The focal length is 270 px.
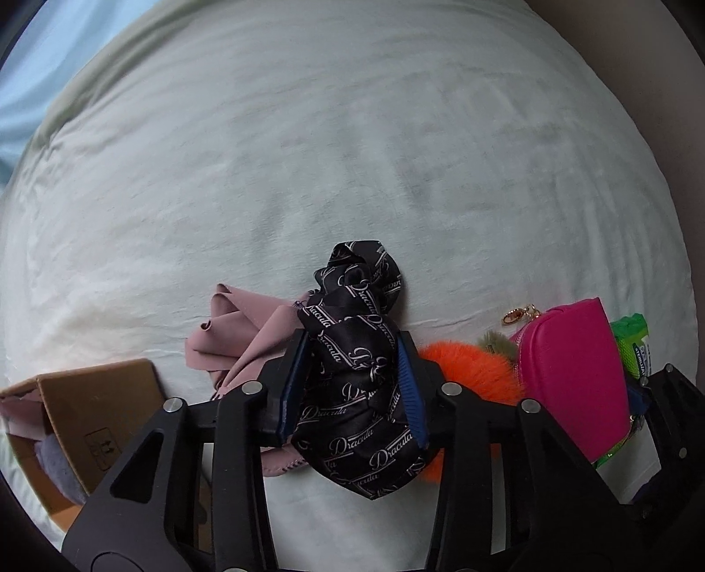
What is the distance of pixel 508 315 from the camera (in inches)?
5.02

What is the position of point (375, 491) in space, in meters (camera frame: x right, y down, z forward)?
(0.009, 0.084, 0.080)

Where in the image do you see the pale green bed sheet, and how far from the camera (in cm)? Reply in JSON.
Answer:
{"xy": [353, 154], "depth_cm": 14.4}

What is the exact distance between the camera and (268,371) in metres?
0.09

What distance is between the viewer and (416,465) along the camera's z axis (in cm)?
8.0

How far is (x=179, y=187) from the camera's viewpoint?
14.7 cm

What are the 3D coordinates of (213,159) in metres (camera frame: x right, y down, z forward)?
(-0.090, -0.074, 0.148)

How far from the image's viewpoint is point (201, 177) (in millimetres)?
147

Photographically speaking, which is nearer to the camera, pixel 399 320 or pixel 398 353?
pixel 398 353

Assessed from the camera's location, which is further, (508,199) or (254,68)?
(254,68)

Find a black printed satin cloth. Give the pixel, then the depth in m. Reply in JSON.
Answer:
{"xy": [357, 379], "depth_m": 0.096}

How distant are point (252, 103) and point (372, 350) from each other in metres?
0.17

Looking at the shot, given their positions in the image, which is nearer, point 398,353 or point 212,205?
point 398,353

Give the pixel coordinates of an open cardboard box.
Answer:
(87,418)

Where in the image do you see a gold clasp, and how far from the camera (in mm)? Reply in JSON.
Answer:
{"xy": [519, 314], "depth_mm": 127}

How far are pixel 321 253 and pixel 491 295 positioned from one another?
0.09 meters

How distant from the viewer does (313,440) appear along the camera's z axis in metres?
0.09

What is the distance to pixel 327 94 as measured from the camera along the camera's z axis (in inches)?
5.95

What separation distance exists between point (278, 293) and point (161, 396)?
0.11 m

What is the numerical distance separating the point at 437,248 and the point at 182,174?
0.17 metres

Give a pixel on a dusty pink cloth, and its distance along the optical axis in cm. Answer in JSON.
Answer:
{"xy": [237, 339], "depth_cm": 11.7}

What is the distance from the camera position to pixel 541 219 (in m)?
0.13
